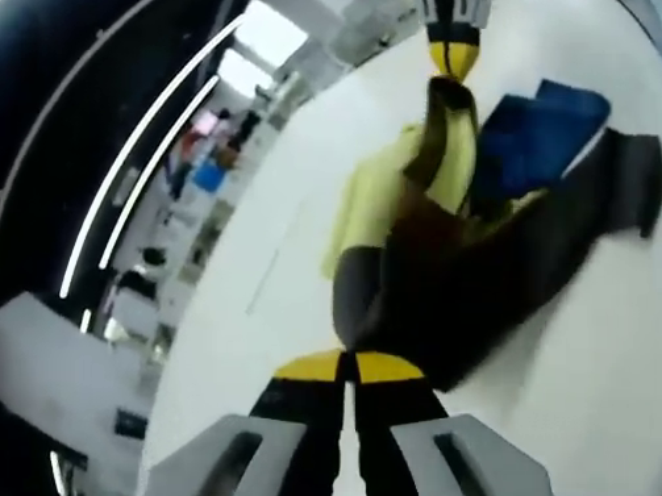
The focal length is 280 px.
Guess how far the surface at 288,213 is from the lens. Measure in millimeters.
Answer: I'd say 537 millimeters.
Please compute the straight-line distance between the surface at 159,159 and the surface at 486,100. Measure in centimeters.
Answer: Somewhere around 614.2 centimeters.
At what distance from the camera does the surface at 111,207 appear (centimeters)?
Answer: Close to 440.8 centimeters.
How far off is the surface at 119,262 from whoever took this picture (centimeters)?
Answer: About 471.3 centimeters from the camera.
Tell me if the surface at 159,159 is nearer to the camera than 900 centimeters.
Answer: Yes
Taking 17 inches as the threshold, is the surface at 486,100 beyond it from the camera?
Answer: No
